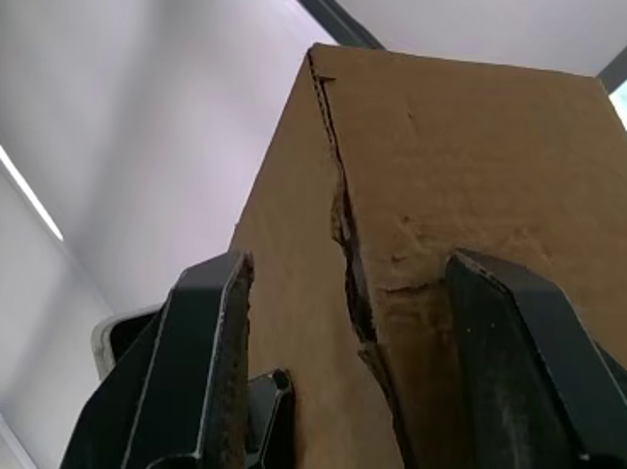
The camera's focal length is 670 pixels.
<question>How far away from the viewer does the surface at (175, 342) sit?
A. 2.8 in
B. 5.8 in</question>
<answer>A</answer>
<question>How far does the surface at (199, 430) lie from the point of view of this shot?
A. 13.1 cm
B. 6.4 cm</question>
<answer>B</answer>
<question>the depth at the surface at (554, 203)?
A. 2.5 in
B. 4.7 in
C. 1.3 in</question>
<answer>B</answer>
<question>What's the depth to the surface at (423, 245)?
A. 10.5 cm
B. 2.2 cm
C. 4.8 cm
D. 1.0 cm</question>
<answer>A</answer>
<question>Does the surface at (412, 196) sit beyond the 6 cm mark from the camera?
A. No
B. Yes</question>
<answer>B</answer>
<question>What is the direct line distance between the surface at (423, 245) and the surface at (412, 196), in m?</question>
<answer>0.009 m.</answer>
